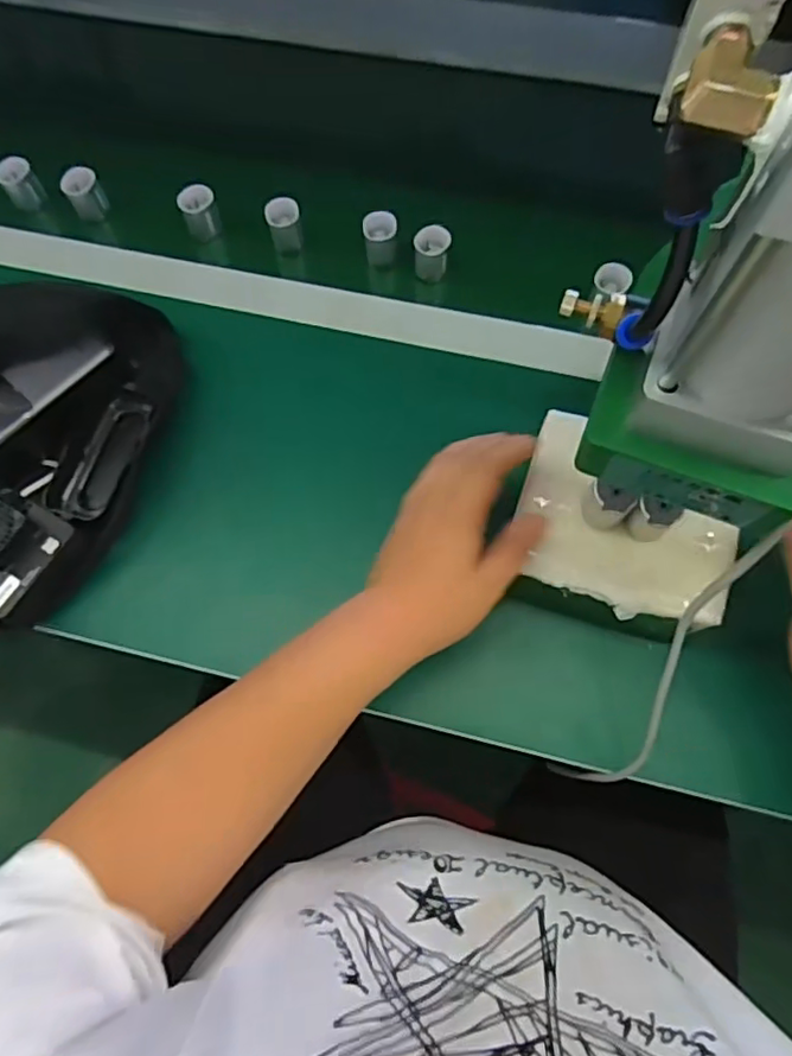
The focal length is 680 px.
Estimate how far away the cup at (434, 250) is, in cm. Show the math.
Opposite edges: (435, 224), (424, 282)
Physical span: about 5.1 cm
Span in the image = sqrt((435 - 424)^2 + (282 - 224)^2) = 59 px
Depth = focal length * physical span / span in the image = 680 * 5.1 / 59 = 58.8 cm
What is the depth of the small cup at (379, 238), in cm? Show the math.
Opposite edges: (378, 210), (382, 267)
Physical span: about 5.0 cm
Span in the image = sqrt((382 - 378)^2 + (267 - 210)^2) = 57 px
Depth = focal length * physical span / span in the image = 680 * 5.0 / 57 = 59.6 cm
